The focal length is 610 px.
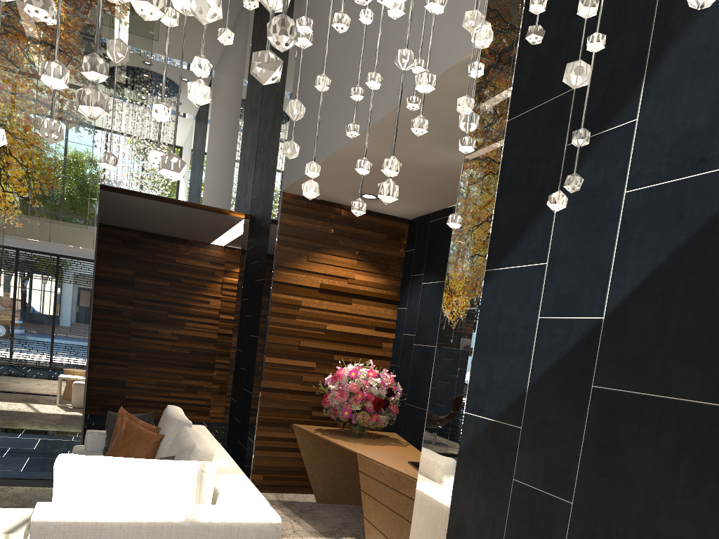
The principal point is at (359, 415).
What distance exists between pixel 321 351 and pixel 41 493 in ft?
8.86

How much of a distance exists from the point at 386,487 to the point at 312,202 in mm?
2934

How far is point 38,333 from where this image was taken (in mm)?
6109

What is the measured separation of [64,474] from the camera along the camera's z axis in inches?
103

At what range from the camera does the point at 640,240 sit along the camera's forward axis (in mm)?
1663

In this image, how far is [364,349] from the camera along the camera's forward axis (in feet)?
19.6

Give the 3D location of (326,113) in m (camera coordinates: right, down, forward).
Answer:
(-0.24, -2.18, 4.38)

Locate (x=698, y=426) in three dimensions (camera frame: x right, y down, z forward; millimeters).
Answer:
(816, 28, 1456)

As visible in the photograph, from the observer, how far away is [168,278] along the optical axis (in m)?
9.22

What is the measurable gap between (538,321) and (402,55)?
3.75 feet

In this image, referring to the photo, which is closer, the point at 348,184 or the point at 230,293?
the point at 348,184

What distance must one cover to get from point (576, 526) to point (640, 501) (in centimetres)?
25

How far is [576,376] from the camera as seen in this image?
1.85m

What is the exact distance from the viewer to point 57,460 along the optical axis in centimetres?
264

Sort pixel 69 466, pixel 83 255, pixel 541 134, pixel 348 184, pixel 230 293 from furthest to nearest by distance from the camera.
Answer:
pixel 230 293
pixel 83 255
pixel 348 184
pixel 69 466
pixel 541 134

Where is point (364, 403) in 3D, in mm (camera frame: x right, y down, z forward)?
(43, -89, 4901)

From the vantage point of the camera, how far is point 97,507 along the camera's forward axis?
2.60 metres

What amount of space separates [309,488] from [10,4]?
4.77m

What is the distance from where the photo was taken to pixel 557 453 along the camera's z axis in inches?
74.8

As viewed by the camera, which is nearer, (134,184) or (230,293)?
(134,184)

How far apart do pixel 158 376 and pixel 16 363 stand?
332cm

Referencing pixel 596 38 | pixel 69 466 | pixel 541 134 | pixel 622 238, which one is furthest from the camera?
pixel 69 466

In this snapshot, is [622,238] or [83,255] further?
[83,255]
